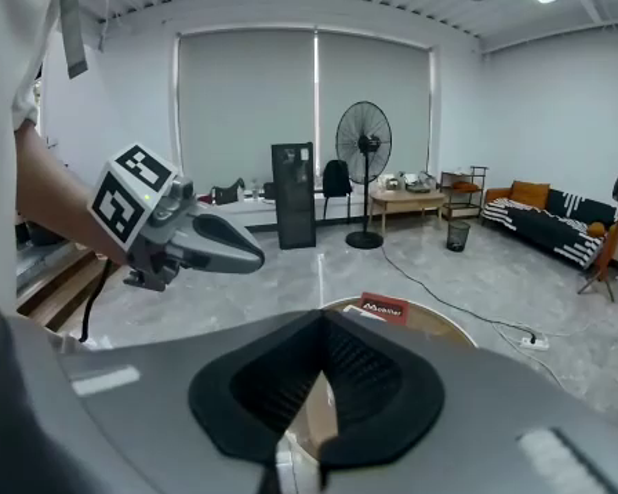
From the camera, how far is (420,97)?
88.44 inches

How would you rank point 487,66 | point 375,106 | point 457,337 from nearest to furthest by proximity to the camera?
point 457,337
point 375,106
point 487,66

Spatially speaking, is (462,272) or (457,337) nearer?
(457,337)

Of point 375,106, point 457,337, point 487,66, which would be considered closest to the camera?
point 457,337

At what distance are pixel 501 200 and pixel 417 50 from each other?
2.460 m

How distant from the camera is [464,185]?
2464 millimetres

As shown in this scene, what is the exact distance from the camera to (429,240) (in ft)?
7.063

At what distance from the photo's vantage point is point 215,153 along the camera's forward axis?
2.305 meters

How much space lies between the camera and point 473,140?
2399mm

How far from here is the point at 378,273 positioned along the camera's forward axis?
1.696 meters

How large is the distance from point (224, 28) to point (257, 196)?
2.182m

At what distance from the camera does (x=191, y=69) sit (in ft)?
5.888

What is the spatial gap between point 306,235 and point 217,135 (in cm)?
164.2

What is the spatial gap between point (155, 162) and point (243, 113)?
8.307ft

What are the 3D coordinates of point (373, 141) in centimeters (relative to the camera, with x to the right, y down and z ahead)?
(59.7, -97.4, 171.9)

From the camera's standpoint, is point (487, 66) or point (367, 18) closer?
point (367, 18)

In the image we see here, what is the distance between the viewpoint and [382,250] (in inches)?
80.36

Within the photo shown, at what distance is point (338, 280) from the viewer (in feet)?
5.442

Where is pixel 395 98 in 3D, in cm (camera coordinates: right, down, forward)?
(116.8, -198.7, 223.7)

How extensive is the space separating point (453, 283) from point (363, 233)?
1046 millimetres

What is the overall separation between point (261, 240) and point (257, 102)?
1663 millimetres

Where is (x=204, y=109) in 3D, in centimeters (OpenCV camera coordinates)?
(-130.1, -160.0, 204.9)

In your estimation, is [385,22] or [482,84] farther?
[482,84]
